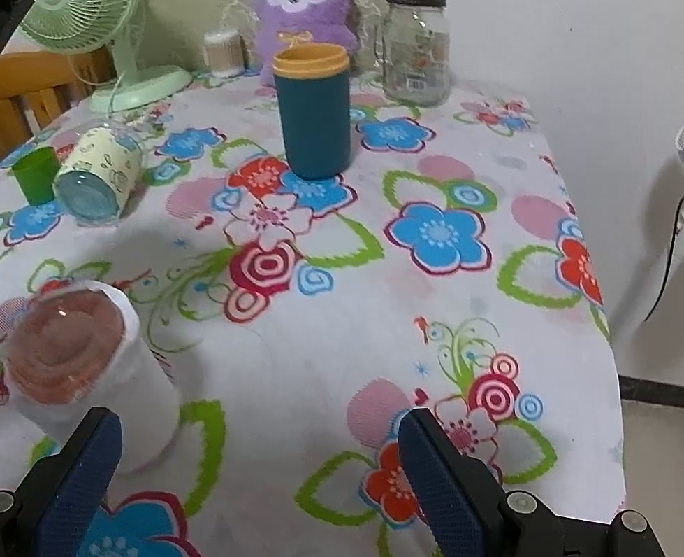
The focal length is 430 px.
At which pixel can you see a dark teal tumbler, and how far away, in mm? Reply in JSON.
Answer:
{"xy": [313, 110], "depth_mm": 325}

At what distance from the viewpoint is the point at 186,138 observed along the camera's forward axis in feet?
1.46

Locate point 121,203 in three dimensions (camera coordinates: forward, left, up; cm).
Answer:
(32.5, 18.2, 6.5)

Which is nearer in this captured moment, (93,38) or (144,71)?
(93,38)

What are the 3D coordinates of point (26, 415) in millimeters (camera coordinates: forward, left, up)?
(134, 126, -56)

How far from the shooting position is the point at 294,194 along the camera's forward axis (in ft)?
1.15

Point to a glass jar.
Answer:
(415, 47)

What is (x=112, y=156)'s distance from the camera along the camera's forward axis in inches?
12.25

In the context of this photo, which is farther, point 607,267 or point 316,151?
point 607,267

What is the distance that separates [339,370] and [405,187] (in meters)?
0.19

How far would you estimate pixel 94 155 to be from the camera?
29.9cm

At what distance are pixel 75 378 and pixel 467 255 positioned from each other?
254mm

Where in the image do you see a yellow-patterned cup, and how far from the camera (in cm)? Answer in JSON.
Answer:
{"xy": [97, 169], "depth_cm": 29.4}

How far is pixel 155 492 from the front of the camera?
0.562ft

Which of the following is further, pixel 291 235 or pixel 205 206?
pixel 205 206

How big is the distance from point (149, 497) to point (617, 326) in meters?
0.98

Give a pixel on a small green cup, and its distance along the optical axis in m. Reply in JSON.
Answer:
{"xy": [35, 175], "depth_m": 0.344}

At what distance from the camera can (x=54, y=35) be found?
1.400 feet

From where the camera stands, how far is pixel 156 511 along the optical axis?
0.16m

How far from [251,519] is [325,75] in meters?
0.30

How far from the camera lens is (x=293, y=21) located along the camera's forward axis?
496 millimetres
